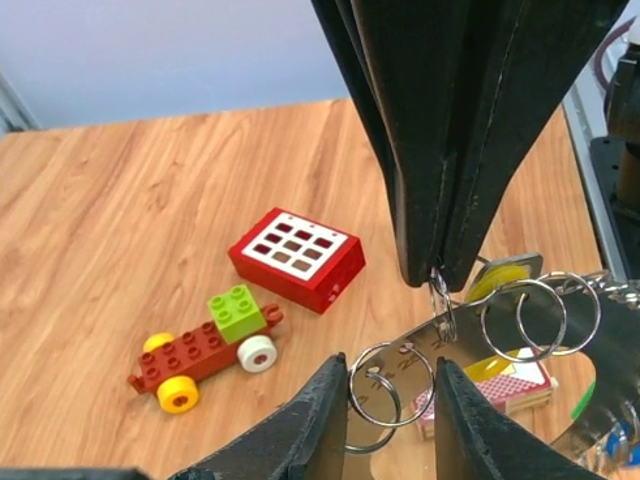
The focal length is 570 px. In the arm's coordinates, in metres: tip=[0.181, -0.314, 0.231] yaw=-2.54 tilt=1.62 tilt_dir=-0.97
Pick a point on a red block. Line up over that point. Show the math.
Red block: pixel (300, 258)
Going straight down, the gripper lands at: (392, 369)
Offset right in the picture ~ -0.111 m
Offset up in the picture ~ 0.245 m
Picture right, in the arm's axes = (cos(yaw), sin(yaw)) = (cos(-2.54), sin(-2.54)) = (-0.824, -0.566)
Picture up, in the arm's axes = (-sin(yaw), cos(yaw)) = (0.566, -0.824)
Move = offset right * picture right + offset up * picture up = -0.111 * (-0.824, -0.566) + 0.245 * (0.566, -0.824) = (0.230, -0.139) m
New position = tip + move = (0.181, -0.314) + (0.230, -0.139) = (0.411, -0.453) m
Length of the move = sqrt(0.230**2 + (-0.139)**2) = 0.269 m
Lined up before the move (within 0.02 m)? 0.269 >= 0.02, so no
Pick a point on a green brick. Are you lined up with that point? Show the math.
Green brick: pixel (235, 312)
Going straight down, the gripper lands at: (392, 369)
Offset right in the picture ~ -0.149 m
Offset up in the picture ~ 0.181 m
Picture right, in the arm's axes = (cos(yaw), sin(yaw)) = (cos(-2.54), sin(-2.54)) = (-0.824, -0.566)
Picture up, in the arm's axes = (-sin(yaw), cos(yaw)) = (0.566, -0.824)
Move = offset right * picture right + offset up * picture up = -0.149 * (-0.824, -0.566) + 0.181 * (0.566, -0.824) = (0.225, -0.065) m
New position = tip + move = (0.181, -0.314) + (0.225, -0.065) = (0.406, -0.379) m
Length of the move = sqrt(0.225**2 + (-0.065)**2) = 0.234 m
Lined up (within 0.02 m)? 0.234 >= 0.02, so no
